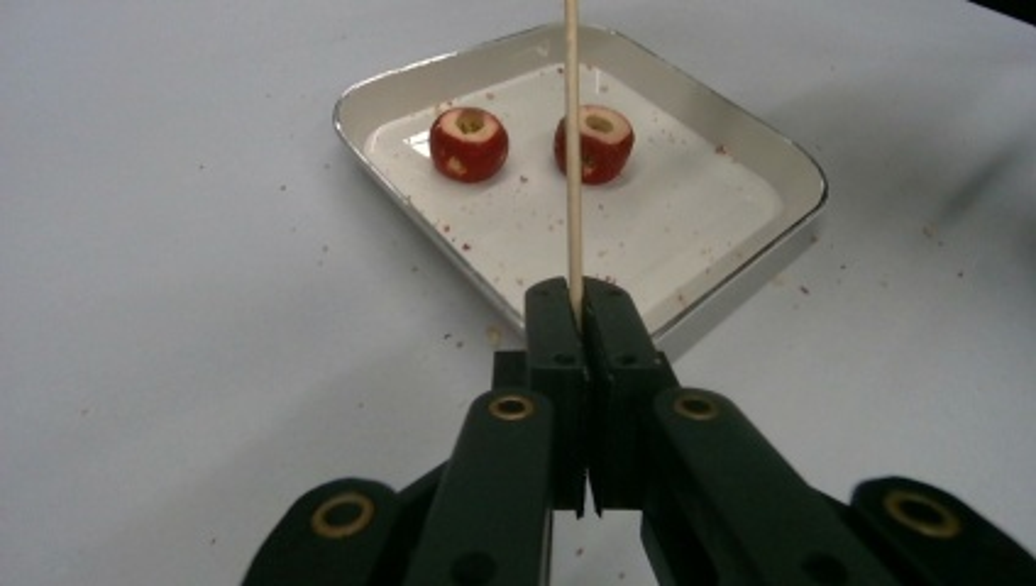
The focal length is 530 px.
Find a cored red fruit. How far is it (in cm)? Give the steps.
Location: (470, 133)
Opposite edges: (431, 145), (507, 145)
Apparent size = 507 - 431 = 76 px
Real size ≈ 2.7 cm
Depth = focal length · real size / apparent size = 530 · 2.7 / 76 = 18.8 cm
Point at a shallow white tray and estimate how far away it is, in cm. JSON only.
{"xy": [714, 196], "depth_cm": 21.3}
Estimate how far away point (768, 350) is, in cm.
17.2
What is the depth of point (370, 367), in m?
0.152
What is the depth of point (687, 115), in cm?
24.0
